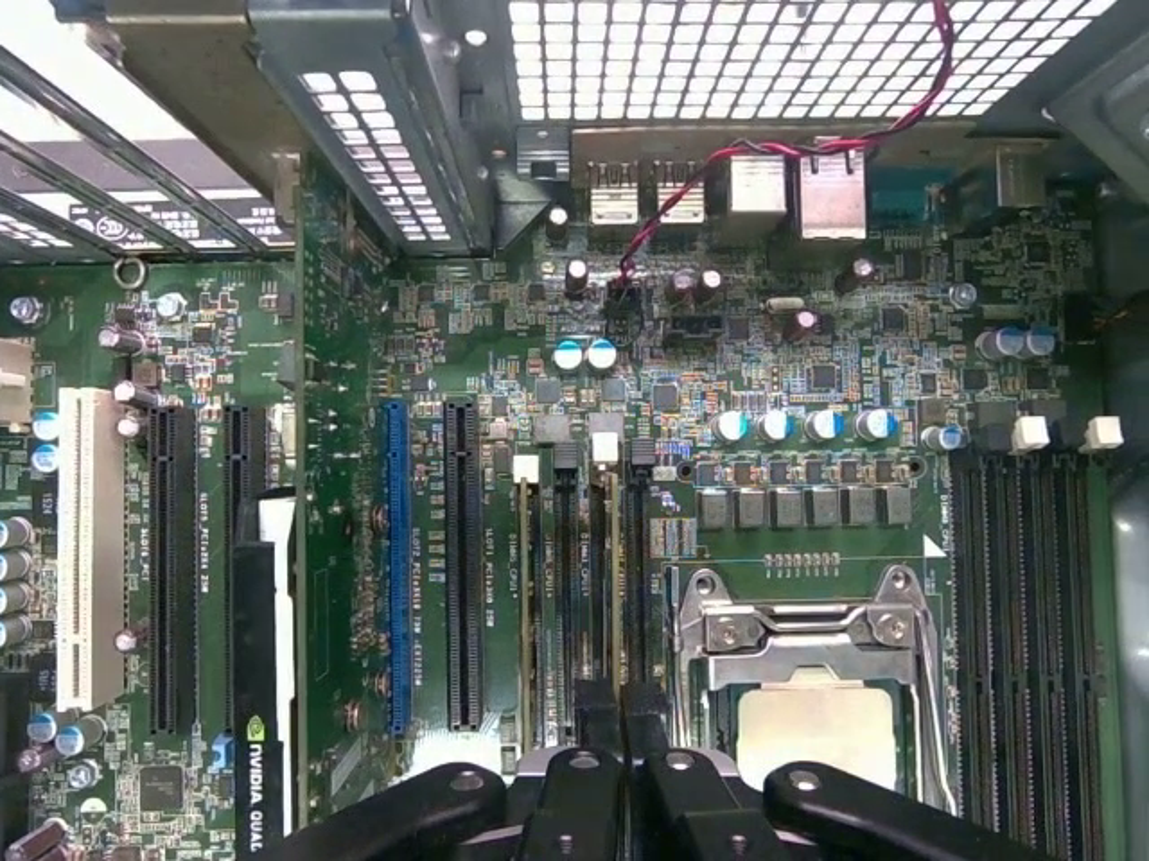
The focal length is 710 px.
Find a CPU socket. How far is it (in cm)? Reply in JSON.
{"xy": [817, 691], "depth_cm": 19.4}
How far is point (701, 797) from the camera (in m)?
0.091
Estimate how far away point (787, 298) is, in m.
0.203
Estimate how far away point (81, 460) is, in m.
0.187
